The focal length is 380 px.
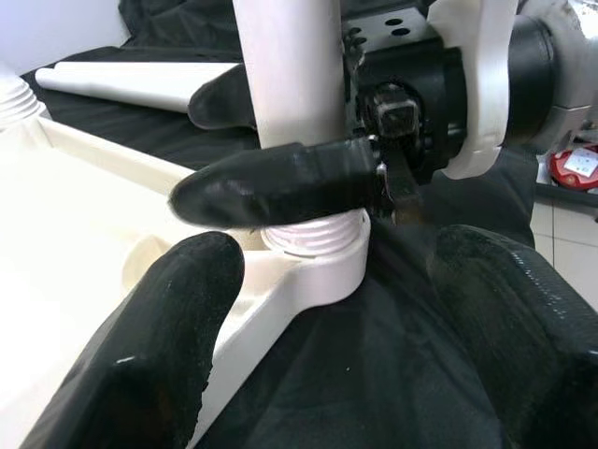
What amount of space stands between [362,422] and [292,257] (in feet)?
0.257

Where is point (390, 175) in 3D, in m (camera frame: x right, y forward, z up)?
(0.024, 0.106, 0.014)

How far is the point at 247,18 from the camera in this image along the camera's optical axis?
0.412ft

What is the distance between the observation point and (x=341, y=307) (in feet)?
0.684

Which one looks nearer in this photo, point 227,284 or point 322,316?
point 227,284

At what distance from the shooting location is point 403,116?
4.18 inches

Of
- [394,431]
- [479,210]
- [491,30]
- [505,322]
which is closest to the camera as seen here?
[505,322]

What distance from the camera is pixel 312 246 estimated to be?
0.582 ft

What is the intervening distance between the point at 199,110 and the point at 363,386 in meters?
0.153

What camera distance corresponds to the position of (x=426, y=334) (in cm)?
19.2

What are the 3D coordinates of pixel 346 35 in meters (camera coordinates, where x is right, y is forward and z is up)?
(0.015, 0.131, 0.065)

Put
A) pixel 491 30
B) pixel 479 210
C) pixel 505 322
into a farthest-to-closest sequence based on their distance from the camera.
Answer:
pixel 479 210 > pixel 491 30 > pixel 505 322

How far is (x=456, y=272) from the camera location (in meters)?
0.087

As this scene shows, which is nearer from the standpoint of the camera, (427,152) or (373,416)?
(427,152)

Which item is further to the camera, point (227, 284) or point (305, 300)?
point (305, 300)

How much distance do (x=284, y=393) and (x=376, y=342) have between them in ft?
0.167

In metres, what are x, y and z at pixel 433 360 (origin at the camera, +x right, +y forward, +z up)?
(0.062, 0.181, -0.065)

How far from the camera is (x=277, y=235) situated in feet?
0.594

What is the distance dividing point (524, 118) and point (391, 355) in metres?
0.119

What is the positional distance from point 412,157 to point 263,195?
0.163 ft

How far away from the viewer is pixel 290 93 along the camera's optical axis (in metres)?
0.137

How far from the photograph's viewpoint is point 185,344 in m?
0.066

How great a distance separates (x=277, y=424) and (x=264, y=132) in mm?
128
